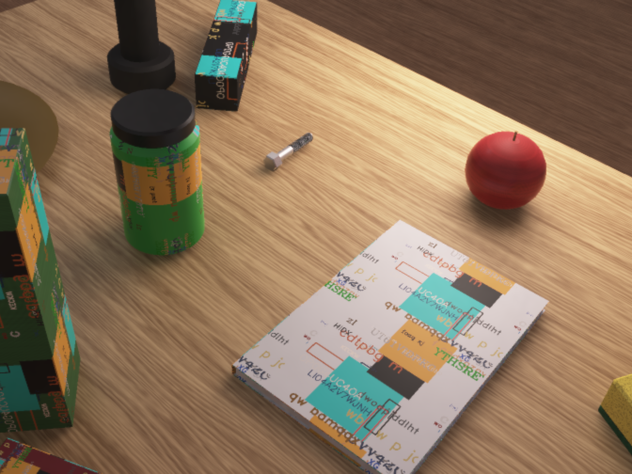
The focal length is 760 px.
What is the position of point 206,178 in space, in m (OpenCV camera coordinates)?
(-0.107, -0.057, 0.739)

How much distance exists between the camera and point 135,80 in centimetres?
82.1

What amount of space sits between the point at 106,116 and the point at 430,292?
403 mm

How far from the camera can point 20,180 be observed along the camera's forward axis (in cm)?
41.3

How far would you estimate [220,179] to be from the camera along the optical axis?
740 millimetres

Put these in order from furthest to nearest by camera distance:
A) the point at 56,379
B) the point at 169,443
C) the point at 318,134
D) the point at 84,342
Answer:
the point at 318,134 → the point at 84,342 → the point at 169,443 → the point at 56,379

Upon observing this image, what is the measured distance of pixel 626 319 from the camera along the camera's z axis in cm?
63.4

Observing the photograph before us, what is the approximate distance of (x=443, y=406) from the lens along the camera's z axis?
1.786 ft

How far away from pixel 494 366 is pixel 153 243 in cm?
29.4

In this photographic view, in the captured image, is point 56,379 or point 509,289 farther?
point 509,289

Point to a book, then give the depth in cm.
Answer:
[391,349], 58.0 cm

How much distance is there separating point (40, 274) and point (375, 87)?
525mm

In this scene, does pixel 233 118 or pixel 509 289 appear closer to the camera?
pixel 509 289

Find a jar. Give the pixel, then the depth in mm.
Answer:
[158, 170], 589 mm

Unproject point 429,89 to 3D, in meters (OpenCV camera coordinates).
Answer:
(0.132, -0.171, 0.884)

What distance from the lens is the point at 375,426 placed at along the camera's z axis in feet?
1.736

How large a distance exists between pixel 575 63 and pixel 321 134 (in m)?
1.829

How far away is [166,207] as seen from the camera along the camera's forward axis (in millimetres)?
615

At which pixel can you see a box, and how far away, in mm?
[226,56], 828 mm

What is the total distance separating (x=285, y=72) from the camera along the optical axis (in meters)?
0.893

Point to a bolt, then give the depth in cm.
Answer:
(277,158), 74.6 cm
